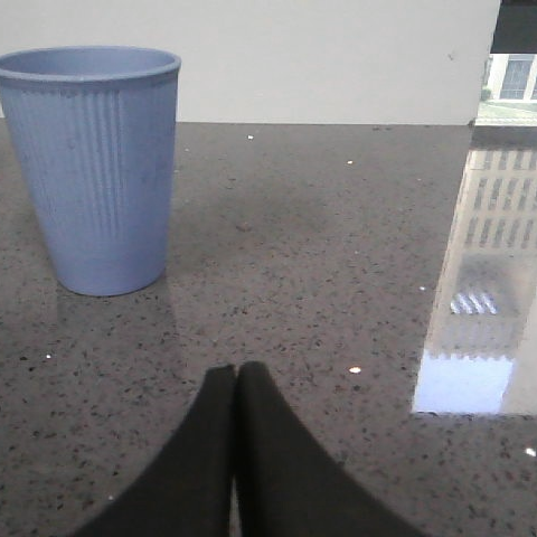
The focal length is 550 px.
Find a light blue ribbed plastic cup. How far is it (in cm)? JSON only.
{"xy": [91, 111], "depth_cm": 21.7}
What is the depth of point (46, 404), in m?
0.206
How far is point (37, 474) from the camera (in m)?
0.179
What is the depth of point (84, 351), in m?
0.234
